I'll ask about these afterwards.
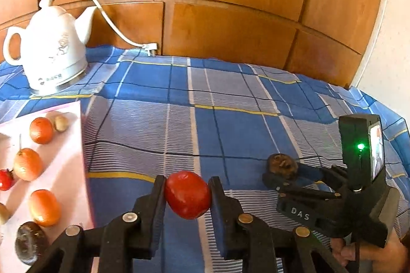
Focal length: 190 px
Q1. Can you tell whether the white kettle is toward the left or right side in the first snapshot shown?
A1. left

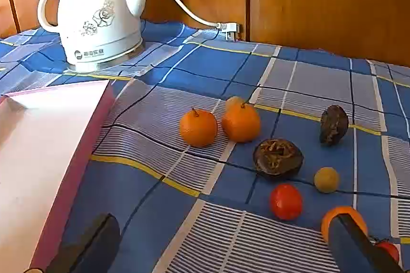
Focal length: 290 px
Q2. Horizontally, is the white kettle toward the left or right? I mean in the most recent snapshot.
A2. left

